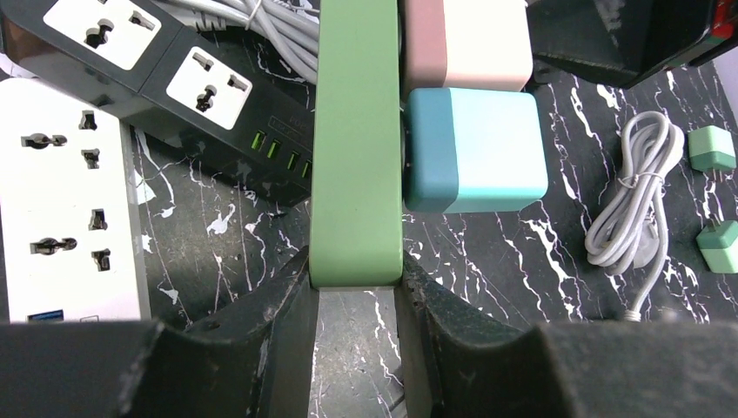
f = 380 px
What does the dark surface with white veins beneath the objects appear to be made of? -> It appears to be made of marble or a marble-patterned material.
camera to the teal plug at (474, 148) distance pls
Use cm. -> Approx. 12.5cm
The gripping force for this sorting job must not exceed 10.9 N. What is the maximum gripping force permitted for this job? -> 10.9 N
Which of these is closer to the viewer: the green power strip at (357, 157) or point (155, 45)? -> The green power strip at (357, 157)
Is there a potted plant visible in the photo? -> No, there is not.
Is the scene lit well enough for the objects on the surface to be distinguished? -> Yes, the scene is lit well enough for the objects to be seen clearly.
